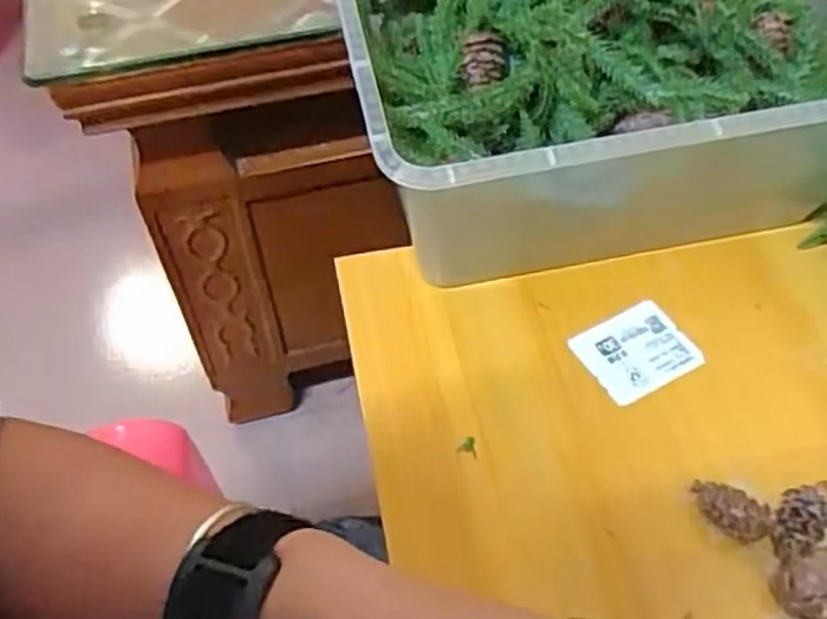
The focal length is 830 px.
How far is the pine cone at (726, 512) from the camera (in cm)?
38.2
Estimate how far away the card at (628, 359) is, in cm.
45.1
